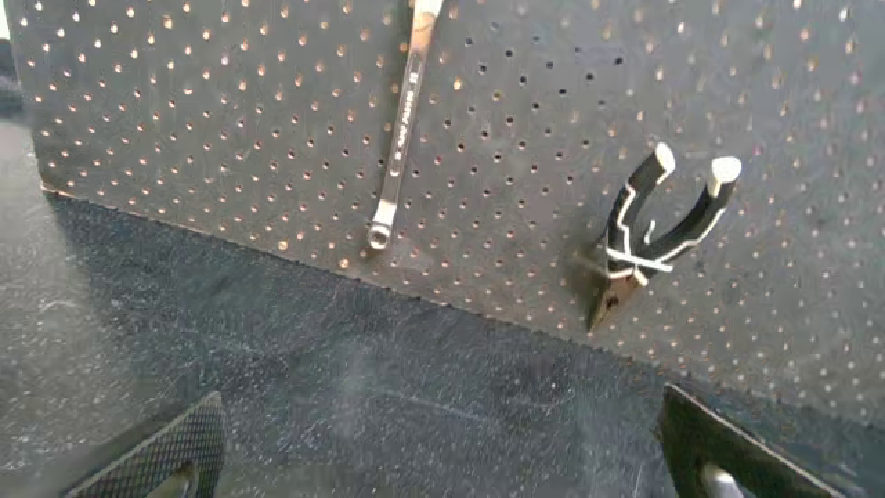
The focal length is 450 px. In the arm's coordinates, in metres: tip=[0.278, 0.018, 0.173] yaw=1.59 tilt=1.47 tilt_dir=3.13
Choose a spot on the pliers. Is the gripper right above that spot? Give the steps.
Pliers: pixel (624, 219)
Spot straight below the gripper: below the image
Error right in the image ~ 0.114 m
Error up in the image ~ 0.183 m
Image right, in the arm's axes = (cos(yaw), sin(yaw)) = (cos(1.59), sin(1.59)) = (-0.019, 1.000)
Image up, in the arm's axes = (-sin(yaw), cos(yaw)) = (-1.000, -0.019)
Move = error right * image right + error up * image up = 0.114 * (-0.019, 1.000) + 0.183 * (-1.000, -0.019) = (-0.185, 0.111) m
Target = tip + move = (0.278, 0.018) + (-0.185, 0.111) = (0.093, 0.129) m
Length of the move = sqrt((-0.185)**2 + 0.111**2) = 0.216 m
Lined up (within 0.02 m)? 0.216 >= 0.02, so no
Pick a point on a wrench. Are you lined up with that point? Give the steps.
Wrench: pixel (398, 132)
Spot straight below the gripper: below the image
Error right in the image ~ -0.032 m
Error up in the image ~ 0.221 m
Image right, in the arm's axes = (cos(yaw), sin(yaw)) = (cos(1.59), sin(1.59)) = (-0.019, 1.000)
Image up, in the arm's axes = (-sin(yaw), cos(yaw)) = (-1.000, -0.019)
Move = error right * image right + error up * image up = -0.032 * (-0.019, 1.000) + 0.221 * (-1.000, -0.019) = (-0.220, -0.036) m
Target = tip + move = (0.278, 0.018) + (-0.220, -0.036) = (0.058, -0.018) m
Length of the move = sqrt((-0.220)**2 + (-0.036)**2) = 0.223 m
Lined up (within 0.02 m)? 0.223 >= 0.02, so no
